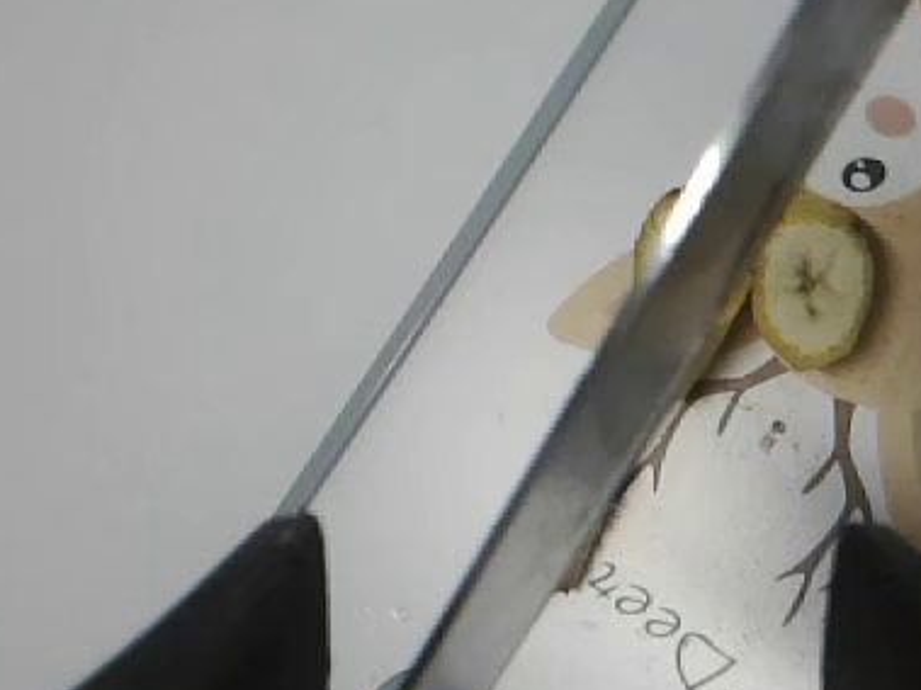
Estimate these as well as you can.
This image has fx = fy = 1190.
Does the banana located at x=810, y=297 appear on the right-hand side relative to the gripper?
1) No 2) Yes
2)
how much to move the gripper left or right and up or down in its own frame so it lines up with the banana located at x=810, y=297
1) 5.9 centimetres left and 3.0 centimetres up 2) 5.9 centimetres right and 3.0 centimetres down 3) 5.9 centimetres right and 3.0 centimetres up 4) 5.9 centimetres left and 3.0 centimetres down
2)
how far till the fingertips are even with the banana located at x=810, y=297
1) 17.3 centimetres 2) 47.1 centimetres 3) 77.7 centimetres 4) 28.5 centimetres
1)
